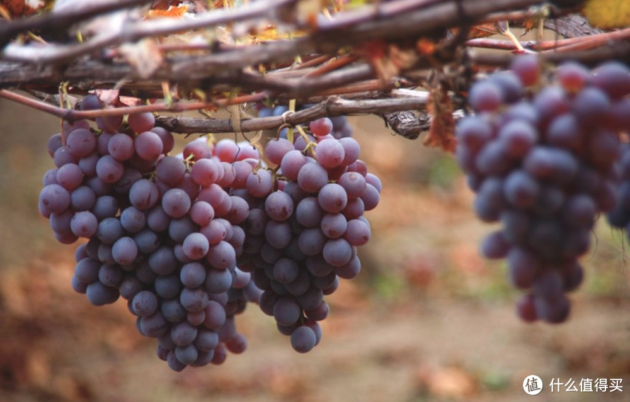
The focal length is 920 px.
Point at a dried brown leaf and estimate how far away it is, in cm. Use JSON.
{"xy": [440, 121], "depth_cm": 52.6}
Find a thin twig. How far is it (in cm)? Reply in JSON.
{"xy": [296, 116], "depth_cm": 61.6}
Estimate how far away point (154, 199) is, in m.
0.595
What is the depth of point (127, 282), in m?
0.615
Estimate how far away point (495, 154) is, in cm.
44.4
